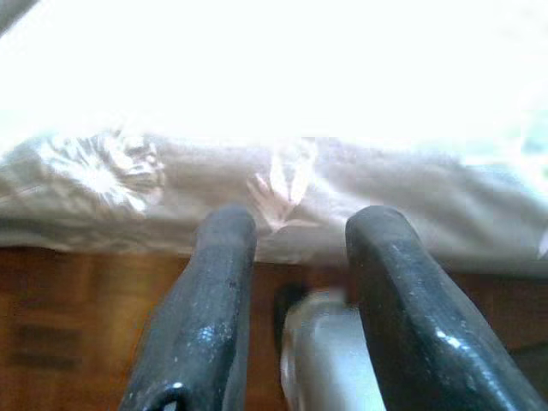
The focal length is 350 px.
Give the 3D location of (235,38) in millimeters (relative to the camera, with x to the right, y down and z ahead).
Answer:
(-27, -112, 227)

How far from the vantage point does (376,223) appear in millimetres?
86

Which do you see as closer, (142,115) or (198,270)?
(198,270)

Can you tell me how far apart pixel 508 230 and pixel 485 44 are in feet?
0.416

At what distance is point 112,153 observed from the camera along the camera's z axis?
23.2 centimetres

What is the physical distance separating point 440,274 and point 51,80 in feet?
0.859

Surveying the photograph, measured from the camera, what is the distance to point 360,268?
89 millimetres

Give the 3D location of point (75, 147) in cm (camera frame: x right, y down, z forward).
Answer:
(-13.6, -3.9, 23.1)

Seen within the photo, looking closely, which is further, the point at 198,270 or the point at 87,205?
the point at 87,205

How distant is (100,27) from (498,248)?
0.315 m

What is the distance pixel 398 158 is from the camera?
0.225 m

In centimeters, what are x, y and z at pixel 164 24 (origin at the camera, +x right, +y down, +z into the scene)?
(-7.5, -12.2, 22.8)

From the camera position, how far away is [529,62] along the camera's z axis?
224 mm

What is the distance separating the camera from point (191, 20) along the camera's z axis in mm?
228

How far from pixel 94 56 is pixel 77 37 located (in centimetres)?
1.8

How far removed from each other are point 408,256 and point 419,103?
184 mm

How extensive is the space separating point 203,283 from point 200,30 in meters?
0.214

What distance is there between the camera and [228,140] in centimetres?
22.6

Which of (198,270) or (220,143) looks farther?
(220,143)

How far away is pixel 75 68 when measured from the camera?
22.7cm

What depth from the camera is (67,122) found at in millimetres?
228
